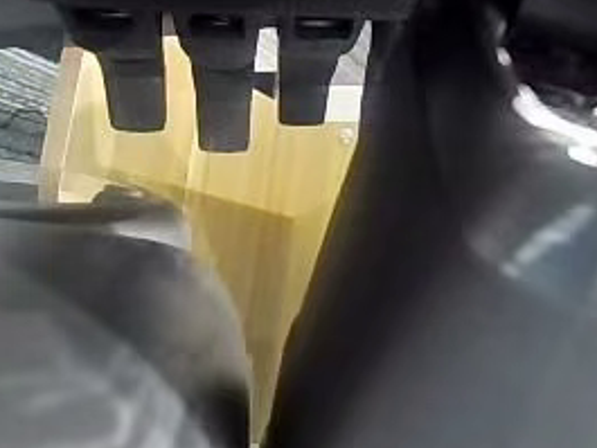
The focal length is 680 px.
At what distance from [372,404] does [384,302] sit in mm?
12

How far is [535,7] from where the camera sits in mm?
61

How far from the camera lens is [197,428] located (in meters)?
0.094

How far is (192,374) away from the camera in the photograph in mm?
100

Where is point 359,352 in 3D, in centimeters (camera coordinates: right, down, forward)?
(0.6, 1.3, 7.4)

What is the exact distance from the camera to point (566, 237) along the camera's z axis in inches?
2.22

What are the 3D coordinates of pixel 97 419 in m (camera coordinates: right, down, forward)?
(-0.024, 0.023, 0.087)

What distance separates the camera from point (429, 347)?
0.216 ft

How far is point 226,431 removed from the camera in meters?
0.099

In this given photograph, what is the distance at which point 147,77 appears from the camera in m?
0.165

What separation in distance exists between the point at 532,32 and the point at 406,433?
1.65 inches

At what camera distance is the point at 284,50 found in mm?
135

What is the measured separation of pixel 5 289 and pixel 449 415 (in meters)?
0.058

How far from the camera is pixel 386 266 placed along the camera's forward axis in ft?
0.224

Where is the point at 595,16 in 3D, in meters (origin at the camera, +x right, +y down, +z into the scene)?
(0.028, -0.019, 0.061)
